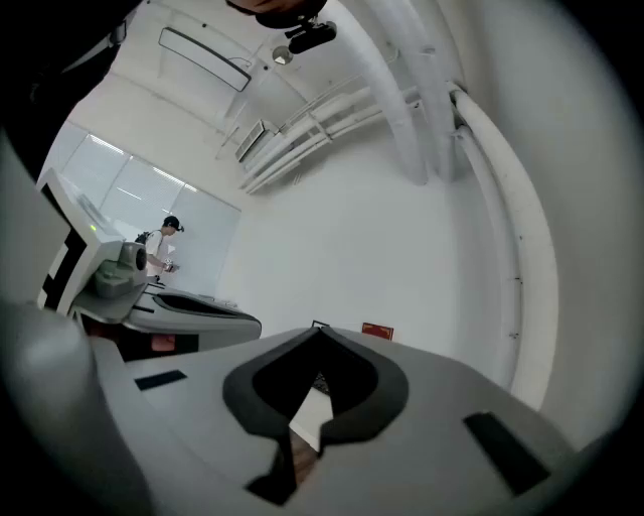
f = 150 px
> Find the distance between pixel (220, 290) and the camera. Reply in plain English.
Its depth is about 2.39m.
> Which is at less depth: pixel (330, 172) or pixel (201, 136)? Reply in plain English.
pixel (330, 172)
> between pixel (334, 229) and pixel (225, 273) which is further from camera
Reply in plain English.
Pixel (225, 273) is deeper.
